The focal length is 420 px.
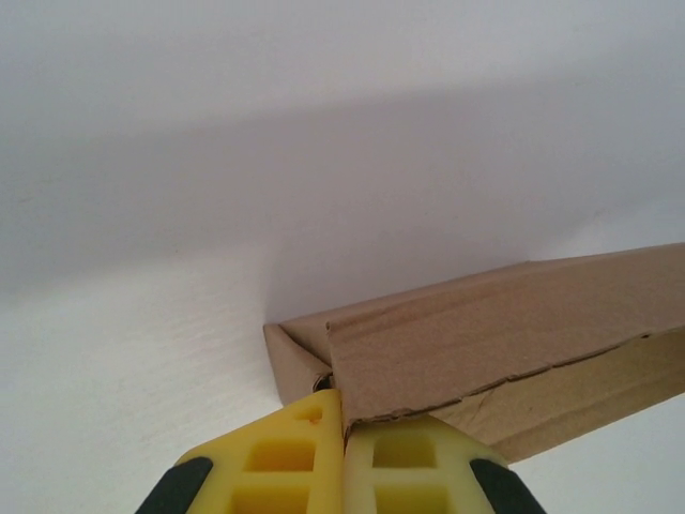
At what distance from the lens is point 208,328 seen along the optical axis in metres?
0.187

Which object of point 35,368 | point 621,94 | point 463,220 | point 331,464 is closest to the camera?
point 331,464

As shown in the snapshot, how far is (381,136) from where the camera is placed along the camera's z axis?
0.213 metres

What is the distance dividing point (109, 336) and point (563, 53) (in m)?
0.288

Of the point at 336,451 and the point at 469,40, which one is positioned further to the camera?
the point at 469,40

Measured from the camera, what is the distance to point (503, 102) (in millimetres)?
235

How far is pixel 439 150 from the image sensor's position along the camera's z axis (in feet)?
0.730

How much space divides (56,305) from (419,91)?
0.646 feet

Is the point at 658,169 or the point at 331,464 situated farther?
the point at 658,169

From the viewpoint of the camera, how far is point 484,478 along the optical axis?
0.062m

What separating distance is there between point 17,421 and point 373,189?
0.181 meters

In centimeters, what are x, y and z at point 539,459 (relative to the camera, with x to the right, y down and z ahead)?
(11.4, 11.5, 23.6)

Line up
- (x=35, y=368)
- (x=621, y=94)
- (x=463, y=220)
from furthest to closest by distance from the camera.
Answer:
(x=621, y=94)
(x=463, y=220)
(x=35, y=368)

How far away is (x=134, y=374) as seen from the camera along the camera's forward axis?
6.98 inches

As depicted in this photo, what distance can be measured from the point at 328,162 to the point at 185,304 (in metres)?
0.094

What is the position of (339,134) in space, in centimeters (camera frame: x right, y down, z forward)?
(0.0, -6.0, 20.7)

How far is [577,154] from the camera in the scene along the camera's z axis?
0.819 ft

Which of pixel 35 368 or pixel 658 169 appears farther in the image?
pixel 658 169

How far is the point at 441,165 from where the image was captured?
223 millimetres

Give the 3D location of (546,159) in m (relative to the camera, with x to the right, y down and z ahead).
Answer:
(0.121, -0.057, 0.243)

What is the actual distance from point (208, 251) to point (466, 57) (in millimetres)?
172

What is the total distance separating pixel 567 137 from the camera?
24.8 centimetres

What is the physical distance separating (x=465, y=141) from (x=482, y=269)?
70 millimetres
